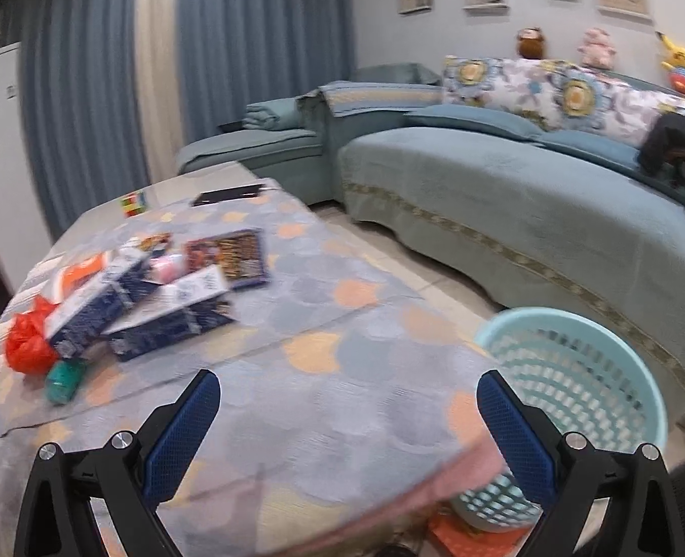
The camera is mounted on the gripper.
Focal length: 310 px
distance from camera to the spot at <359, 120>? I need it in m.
approx. 1.264 m

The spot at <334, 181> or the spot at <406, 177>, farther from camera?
the spot at <334, 181>

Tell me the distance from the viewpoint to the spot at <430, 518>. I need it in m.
approx. 0.348 m

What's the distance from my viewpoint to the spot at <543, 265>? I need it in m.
approx. 0.662 m

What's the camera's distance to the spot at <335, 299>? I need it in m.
approx. 0.297 m

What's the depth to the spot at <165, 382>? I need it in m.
approx. 0.217 m

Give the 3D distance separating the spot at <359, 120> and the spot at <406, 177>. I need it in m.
approx. 0.458 m

